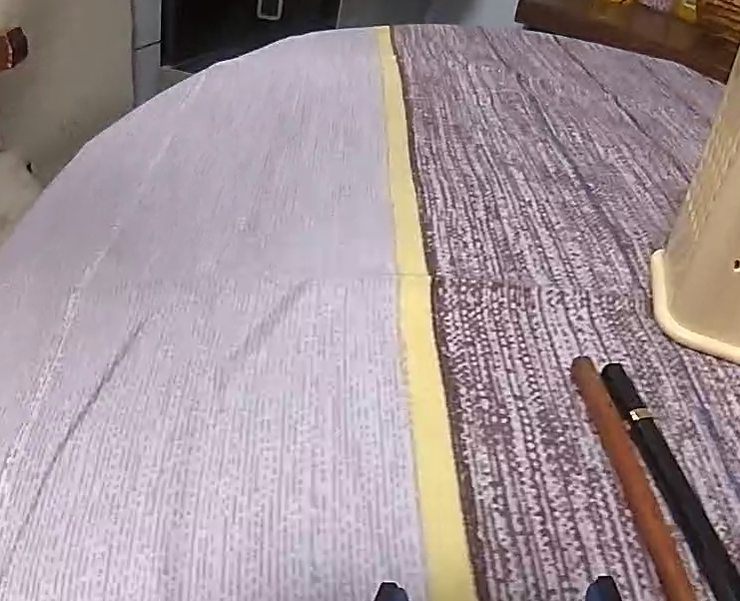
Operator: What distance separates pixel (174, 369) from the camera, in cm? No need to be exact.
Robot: 17 cm
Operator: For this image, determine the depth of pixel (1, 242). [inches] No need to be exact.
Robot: 17 in
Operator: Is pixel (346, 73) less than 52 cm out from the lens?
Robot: Yep
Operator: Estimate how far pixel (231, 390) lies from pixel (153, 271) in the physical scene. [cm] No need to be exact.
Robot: 7 cm
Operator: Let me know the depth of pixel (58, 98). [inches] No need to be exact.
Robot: 31 in
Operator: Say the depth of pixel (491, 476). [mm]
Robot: 151 mm
